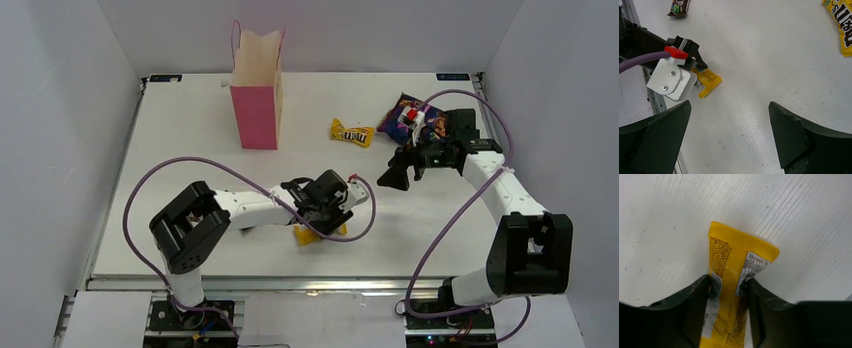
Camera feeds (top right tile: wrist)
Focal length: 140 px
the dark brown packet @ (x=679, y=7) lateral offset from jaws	Left: 14.9 cm.
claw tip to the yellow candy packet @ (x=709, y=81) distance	17.5 cm.
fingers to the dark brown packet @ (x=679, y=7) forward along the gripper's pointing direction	33.5 cm.
